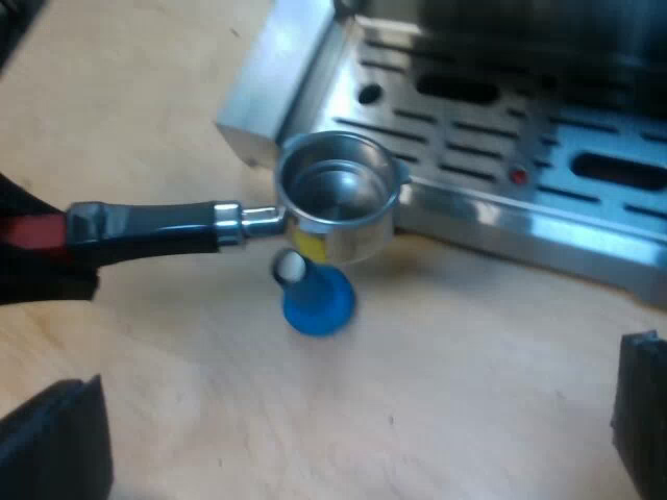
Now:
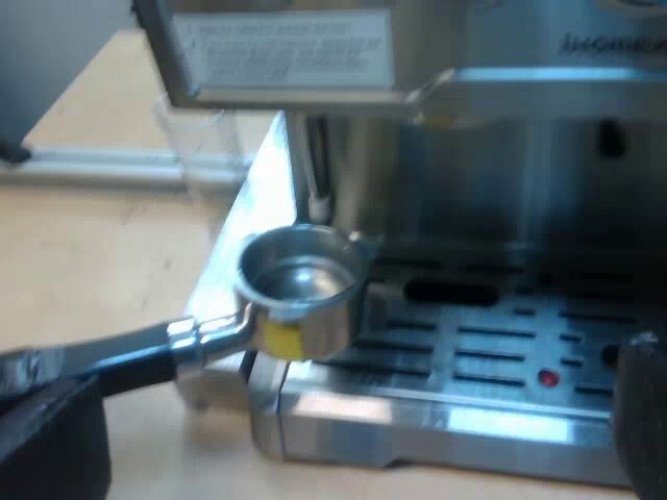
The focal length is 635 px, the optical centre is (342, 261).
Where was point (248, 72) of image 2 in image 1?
out of view
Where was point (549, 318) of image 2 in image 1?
[536, 121]
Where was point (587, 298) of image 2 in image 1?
[577, 105]
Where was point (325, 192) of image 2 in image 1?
out of view
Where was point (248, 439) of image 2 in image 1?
hidden
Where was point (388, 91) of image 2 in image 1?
out of view
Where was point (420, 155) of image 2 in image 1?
out of view
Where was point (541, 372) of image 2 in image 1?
[513, 170]
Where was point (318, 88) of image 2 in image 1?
out of view
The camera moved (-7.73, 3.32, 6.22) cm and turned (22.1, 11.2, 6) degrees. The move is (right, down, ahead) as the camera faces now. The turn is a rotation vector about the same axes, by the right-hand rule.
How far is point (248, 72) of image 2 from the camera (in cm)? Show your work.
Match in image 1: out of view, so can't triangulate
Depth by eye ≈ 21.4 cm
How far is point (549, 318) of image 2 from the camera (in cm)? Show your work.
Match in image 1: (536, 121)
Lens distortion: small
With the camera's turn undone = (536, 121) rotated by (-22.1, -11.2, -6) degrees = (401, 358)
Shift in x = 401 − 549 = -148 px
Pixels from centre = 401 − 342 = 59 px
Depth = (focal length × move right − pixels from centre × move ahead) ÷ shift = (635 × (-7.73) − 59 × 6.22) ÷ (-148) = (-4908.55 − 366.98) ÷ (-148) = -5275.53 ÷ (-148) = 35.6 cm
